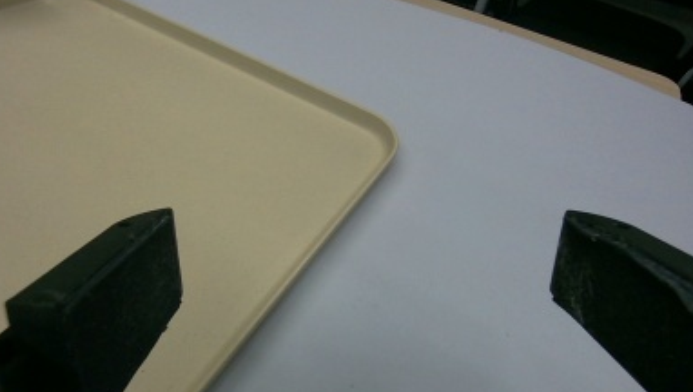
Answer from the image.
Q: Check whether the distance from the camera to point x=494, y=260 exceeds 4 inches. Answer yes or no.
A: yes
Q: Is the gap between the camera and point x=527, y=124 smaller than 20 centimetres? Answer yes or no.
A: no
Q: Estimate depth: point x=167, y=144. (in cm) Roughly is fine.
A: 26 centimetres
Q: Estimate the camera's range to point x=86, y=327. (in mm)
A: 60 millimetres
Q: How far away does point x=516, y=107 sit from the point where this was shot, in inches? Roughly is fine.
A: 13 inches
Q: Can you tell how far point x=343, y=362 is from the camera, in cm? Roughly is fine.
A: 18 centimetres
